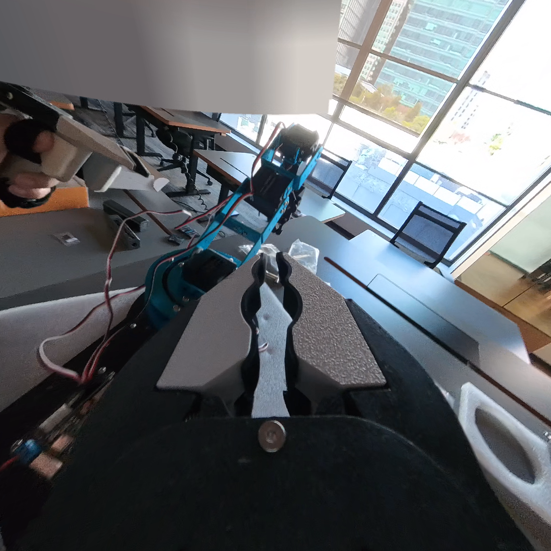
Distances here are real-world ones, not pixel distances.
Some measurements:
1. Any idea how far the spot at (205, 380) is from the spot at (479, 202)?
3.67 metres
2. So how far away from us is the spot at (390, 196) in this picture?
3.17 metres
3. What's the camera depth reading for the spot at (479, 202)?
2.70 metres
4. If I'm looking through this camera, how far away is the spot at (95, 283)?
0.30 metres
